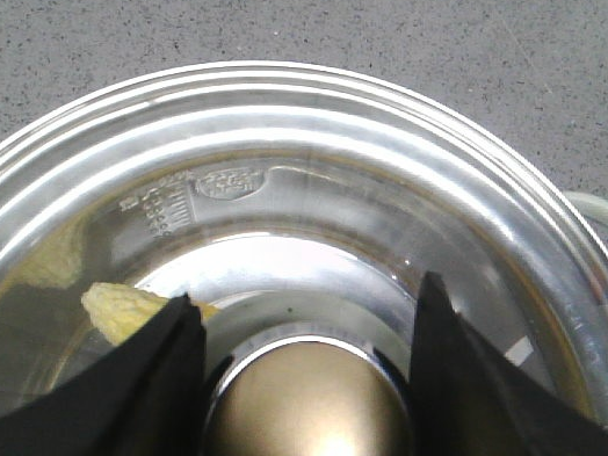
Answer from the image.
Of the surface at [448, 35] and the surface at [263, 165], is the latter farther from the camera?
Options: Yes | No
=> No
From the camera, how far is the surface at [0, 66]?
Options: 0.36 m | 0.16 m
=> 0.36 m
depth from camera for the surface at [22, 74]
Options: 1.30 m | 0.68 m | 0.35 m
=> 0.35 m
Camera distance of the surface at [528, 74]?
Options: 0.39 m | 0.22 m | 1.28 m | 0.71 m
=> 0.39 m
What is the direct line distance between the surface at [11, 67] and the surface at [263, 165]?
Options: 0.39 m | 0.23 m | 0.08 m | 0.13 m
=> 0.23 m
